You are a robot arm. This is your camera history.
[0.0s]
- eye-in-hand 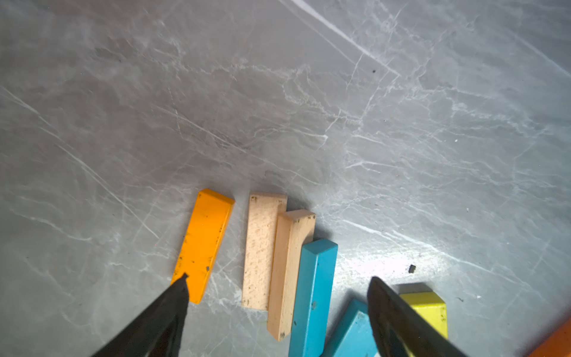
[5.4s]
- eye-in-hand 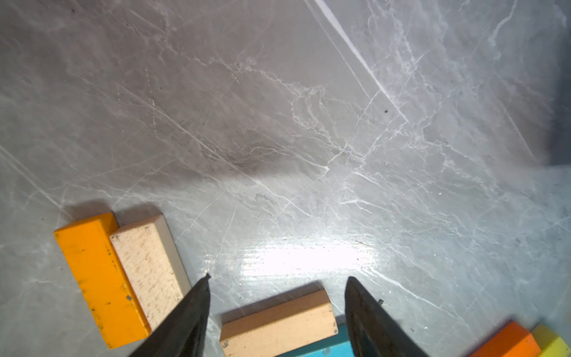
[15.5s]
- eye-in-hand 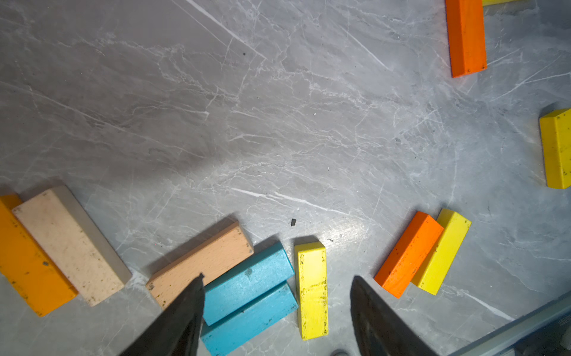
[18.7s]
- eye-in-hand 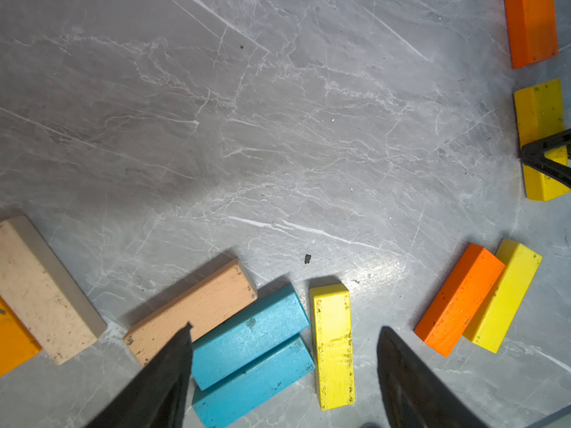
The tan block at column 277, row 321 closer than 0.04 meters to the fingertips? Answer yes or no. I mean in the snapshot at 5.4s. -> No
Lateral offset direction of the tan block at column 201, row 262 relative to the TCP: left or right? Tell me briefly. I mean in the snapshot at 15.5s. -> Measured against the claw, the tan block at column 201, row 262 lies left.
